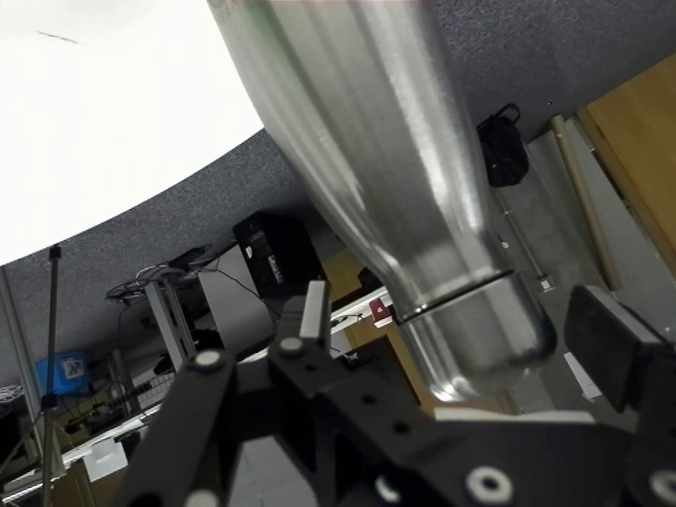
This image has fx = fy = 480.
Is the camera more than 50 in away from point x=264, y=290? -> yes
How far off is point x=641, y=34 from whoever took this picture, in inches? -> 99.7 in
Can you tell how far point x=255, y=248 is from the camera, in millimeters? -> 2582 mm
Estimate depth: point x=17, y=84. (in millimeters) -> 287 mm
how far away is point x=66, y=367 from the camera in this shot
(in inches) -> 136.5 in
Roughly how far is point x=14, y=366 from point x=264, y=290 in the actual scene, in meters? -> 1.995 m
